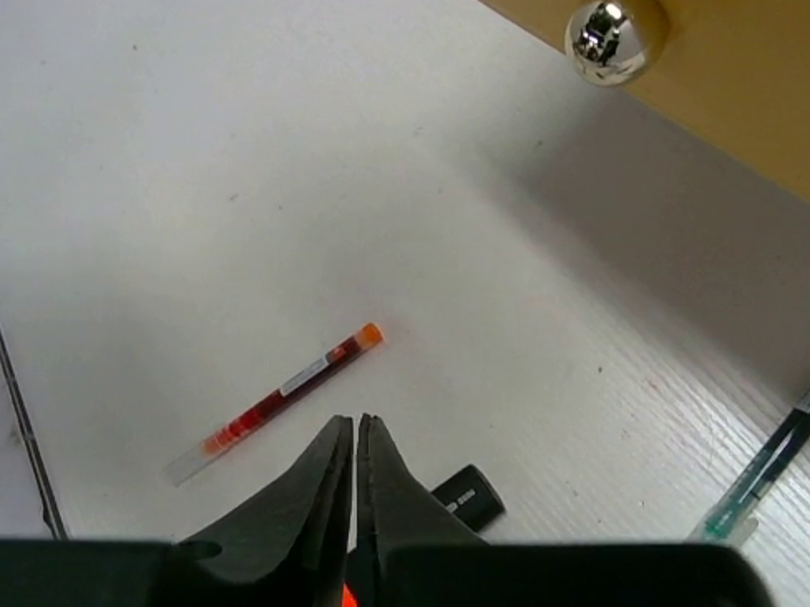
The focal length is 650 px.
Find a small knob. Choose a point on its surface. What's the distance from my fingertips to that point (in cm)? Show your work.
Where the fingertips would meet: pixel (356, 430), depth ≈ 14.9 cm
Small knob: pixel (618, 29), depth ≈ 14.6 cm
Forward = object depth − fingertip depth = 14.6 − 14.9 = -0.3 cm
Right of the fingertips ≈ 5.9 cm
Down from the fingertips ≈ -9.1 cm
Distance = √(forward² + right² + down²) = √((-0.3)² + 5.9² + (-9.1)²) = 10.8 cm
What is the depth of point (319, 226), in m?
0.360
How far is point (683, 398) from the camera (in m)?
0.250
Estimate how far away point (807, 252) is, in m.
0.244
